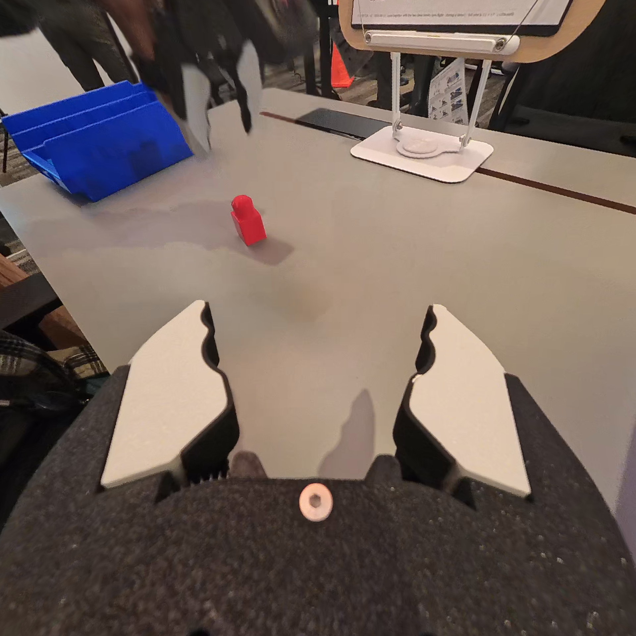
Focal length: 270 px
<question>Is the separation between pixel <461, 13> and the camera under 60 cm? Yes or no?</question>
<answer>yes</answer>
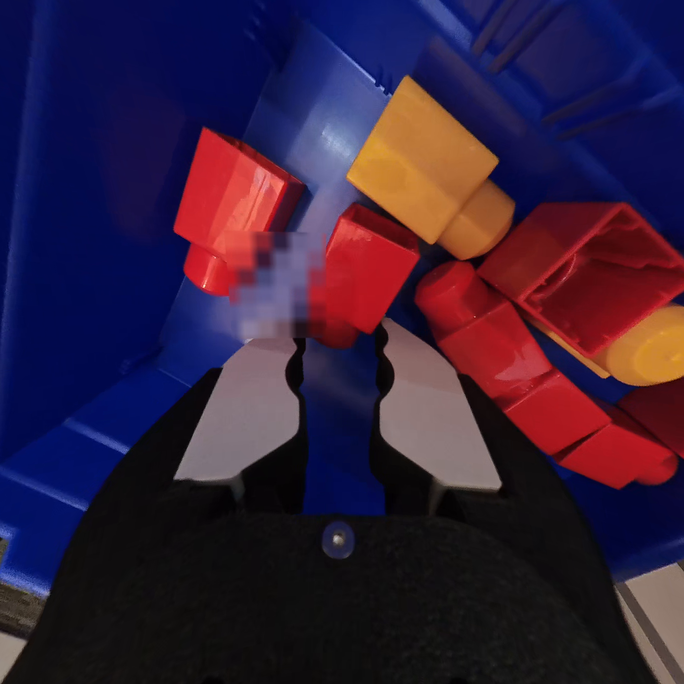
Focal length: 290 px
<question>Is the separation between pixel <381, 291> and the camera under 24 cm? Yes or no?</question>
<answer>yes</answer>
